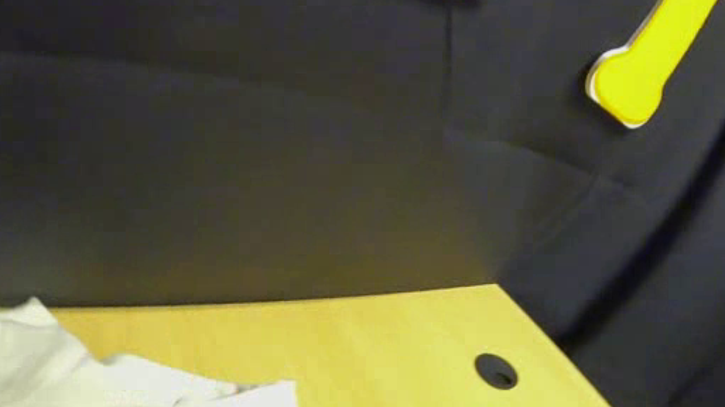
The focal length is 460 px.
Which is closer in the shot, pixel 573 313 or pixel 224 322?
pixel 224 322

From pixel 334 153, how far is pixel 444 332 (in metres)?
0.275

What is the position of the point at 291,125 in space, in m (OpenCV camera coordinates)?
(-0.035, -0.047, 0.229)

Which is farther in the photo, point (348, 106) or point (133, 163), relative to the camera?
point (348, 106)

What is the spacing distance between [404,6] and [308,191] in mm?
137

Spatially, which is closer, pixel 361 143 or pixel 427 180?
pixel 361 143

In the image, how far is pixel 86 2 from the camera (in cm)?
13.2

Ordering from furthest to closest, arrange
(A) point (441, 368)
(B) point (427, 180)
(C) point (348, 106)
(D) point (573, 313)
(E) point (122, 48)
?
(D) point (573, 313)
(A) point (441, 368)
(B) point (427, 180)
(C) point (348, 106)
(E) point (122, 48)

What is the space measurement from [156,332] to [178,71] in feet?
0.724

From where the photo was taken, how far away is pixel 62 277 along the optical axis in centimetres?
24.0

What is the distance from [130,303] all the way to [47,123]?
0.179m

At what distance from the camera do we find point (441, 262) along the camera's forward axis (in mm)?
436

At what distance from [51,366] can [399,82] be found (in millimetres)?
292

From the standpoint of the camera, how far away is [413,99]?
0.823 feet

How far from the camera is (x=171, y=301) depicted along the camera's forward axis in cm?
30.2

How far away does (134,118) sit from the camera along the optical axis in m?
0.183

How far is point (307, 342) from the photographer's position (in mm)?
351

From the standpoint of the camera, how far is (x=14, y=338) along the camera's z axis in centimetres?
22.6

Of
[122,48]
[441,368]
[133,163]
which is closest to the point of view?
[122,48]

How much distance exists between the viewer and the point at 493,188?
361 mm

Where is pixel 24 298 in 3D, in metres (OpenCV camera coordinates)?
(-0.230, 0.071, 0.241)

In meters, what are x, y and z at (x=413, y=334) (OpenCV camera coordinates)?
(0.053, 0.140, 0.417)

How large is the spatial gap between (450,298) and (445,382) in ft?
0.468
